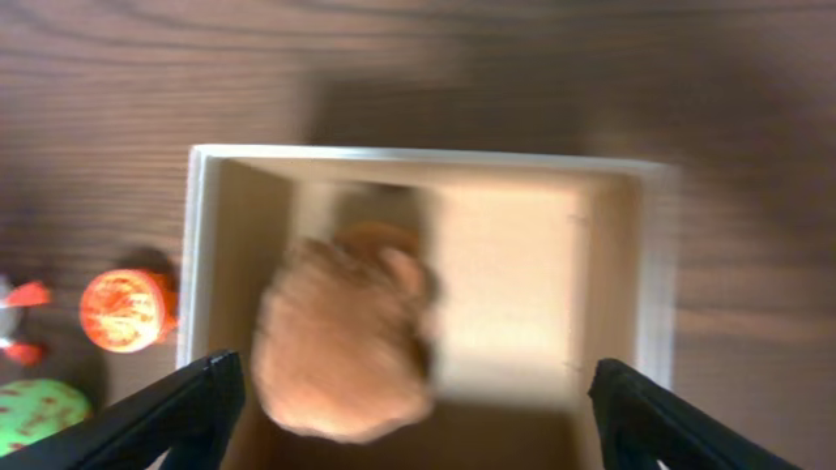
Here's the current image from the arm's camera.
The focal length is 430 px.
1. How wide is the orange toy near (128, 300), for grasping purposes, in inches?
2.2 inches
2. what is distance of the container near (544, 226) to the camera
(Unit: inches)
10.2 inches
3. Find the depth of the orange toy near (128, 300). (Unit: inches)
10.4 inches
